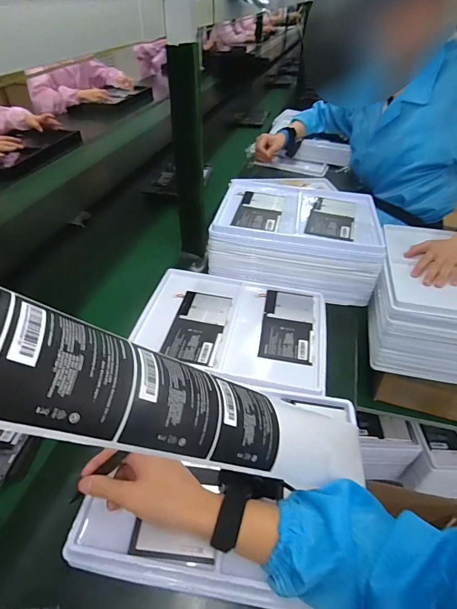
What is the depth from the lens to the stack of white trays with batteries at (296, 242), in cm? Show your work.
Edge pixels: (210, 224), (384, 257)
Actual span across the line of sight ≈ 38.3 cm
Span in pixels = √((384 − 210)² + (257 − 224)²) = 177 px
Focal length ≈ 360 px
Depth = focal length × actual span / span in pixels = 360 × 38.3 / 177 = 77.9 cm
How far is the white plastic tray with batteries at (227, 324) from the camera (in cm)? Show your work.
Edge pixels: (131, 331), (326, 364)
Actual span across the line of sight ≈ 35.5 cm
Span in pixels = √((326 − 131)² + (364 − 331)²) = 198 px
Depth = focal length × actual span / span in pixels = 360 × 35.5 / 198 = 64.5 cm
